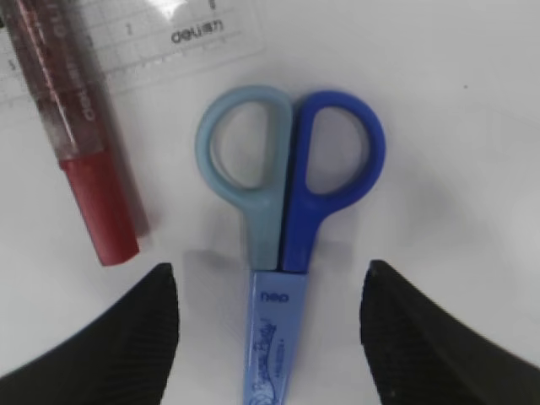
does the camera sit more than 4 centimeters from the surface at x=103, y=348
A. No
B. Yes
B
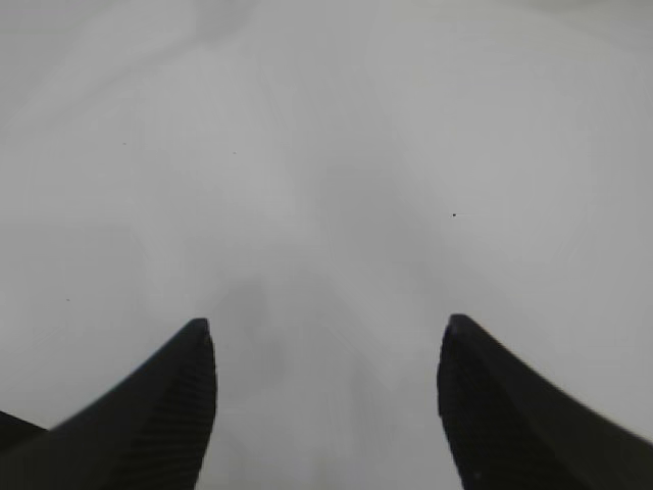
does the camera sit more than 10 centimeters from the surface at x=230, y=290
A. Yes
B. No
A
